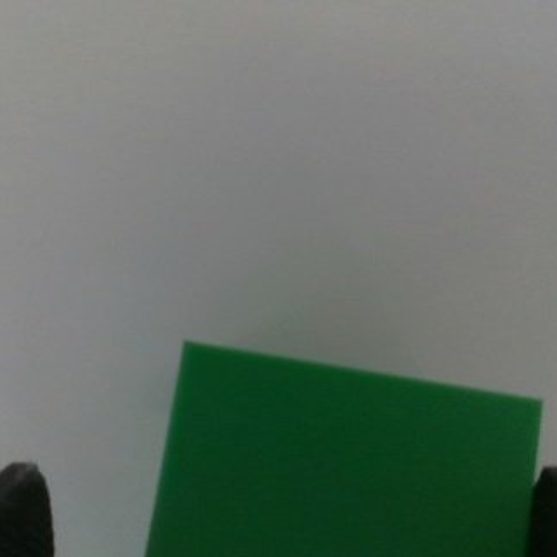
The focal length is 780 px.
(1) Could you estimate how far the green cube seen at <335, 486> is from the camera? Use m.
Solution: around 0.111m
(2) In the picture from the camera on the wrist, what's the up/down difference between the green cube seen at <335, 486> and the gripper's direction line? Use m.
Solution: 0.010m up
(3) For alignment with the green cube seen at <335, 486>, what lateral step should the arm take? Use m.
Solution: 0.007m to the right
